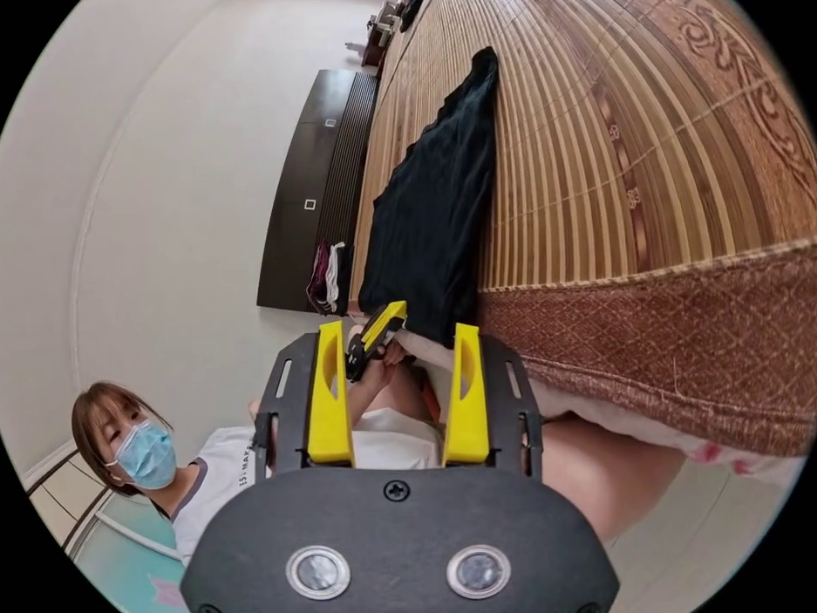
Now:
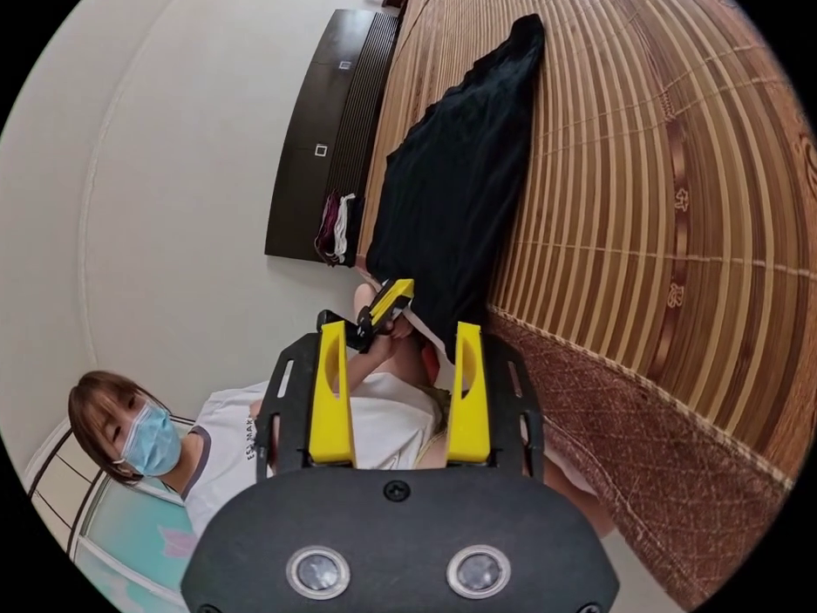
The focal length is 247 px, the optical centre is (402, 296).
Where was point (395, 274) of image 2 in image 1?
[387, 300]
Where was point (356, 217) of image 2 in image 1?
[346, 265]
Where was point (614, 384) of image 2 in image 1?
[612, 297]
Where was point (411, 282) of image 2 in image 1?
[404, 303]
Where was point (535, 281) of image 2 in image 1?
[518, 248]
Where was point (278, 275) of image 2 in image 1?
[270, 326]
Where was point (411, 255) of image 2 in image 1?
[402, 277]
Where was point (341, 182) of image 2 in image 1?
[331, 234]
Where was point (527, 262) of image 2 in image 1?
[508, 236]
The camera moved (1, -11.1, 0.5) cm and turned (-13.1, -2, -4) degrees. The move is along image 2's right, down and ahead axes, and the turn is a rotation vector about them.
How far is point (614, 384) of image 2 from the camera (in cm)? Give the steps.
Match in image 1: (612, 297)
Lens distortion: too large to triangulate
Estimated depth ≈ 17.4 cm
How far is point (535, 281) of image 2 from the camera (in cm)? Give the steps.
Match in image 1: (518, 248)
Lens distortion: too large to triangulate
Estimated depth ≈ 30.1 cm
